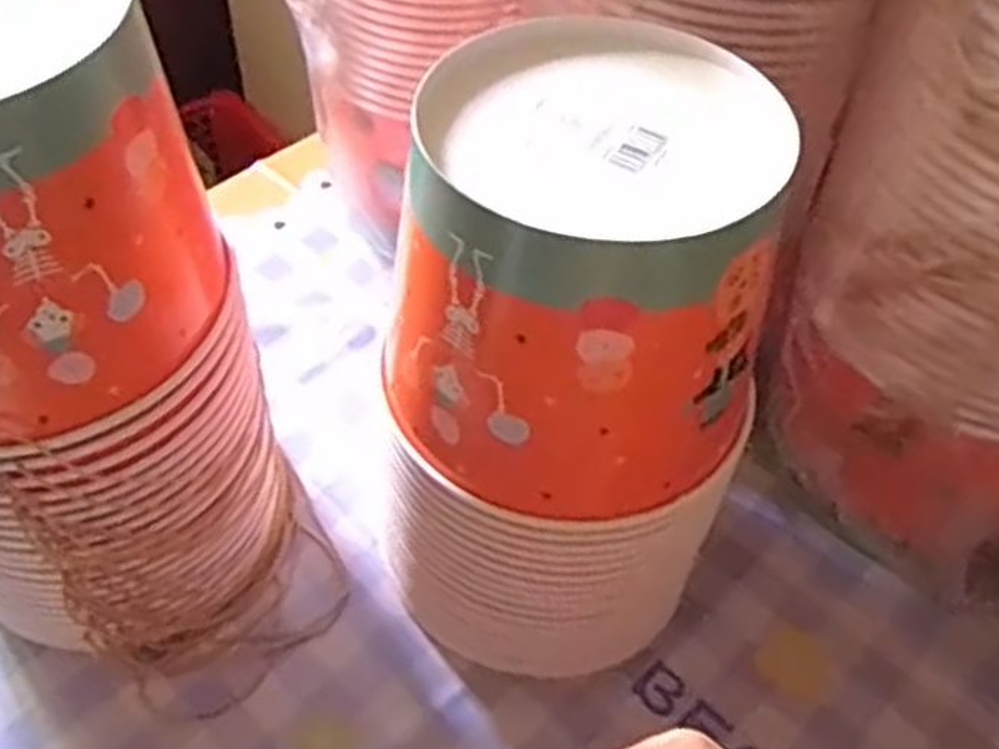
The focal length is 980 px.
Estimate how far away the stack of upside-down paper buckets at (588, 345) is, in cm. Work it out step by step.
Edges: (625, 17), (511, 672)
Real span ≈ 28.6 cm
Span in pixels = √((625 − 511)² + (672 − 17)²) = 665 px
Distance from the camera = focal length × real span / span in pixels = 980 × 28.6 / 665 = 42.1 cm
